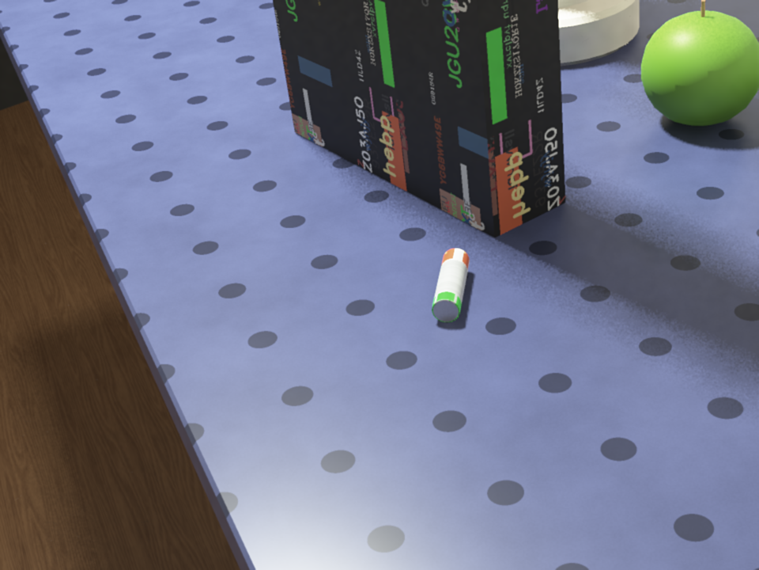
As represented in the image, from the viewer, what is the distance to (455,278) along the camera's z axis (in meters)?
0.63

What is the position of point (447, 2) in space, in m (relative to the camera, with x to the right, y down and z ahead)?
(0.035, -0.147, 0.629)

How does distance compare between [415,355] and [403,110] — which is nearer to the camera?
[415,355]

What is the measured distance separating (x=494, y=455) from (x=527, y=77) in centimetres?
22.4

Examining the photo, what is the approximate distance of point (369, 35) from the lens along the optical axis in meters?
0.70

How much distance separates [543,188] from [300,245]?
14.3 cm

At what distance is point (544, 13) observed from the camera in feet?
2.10

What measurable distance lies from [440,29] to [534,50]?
5.1cm

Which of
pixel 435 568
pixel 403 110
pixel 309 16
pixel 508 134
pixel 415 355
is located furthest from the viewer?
pixel 309 16

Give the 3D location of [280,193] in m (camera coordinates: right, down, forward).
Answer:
(-0.062, -0.057, 0.759)

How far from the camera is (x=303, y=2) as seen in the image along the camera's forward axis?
0.75 metres

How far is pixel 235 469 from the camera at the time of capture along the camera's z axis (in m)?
0.54

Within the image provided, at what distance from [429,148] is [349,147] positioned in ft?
0.30

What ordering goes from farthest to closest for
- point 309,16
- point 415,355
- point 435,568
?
1. point 309,16
2. point 415,355
3. point 435,568

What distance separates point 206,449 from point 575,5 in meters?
0.48

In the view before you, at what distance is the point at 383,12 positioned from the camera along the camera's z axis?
68.1 cm

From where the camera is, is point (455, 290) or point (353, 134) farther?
point (353, 134)

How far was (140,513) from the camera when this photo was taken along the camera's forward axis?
1.92m

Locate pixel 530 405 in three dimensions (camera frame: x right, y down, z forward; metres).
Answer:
(0.069, 0.055, 0.553)

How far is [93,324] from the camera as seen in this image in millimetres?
2410

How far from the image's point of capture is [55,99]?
3.071ft

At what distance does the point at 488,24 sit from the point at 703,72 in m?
0.18
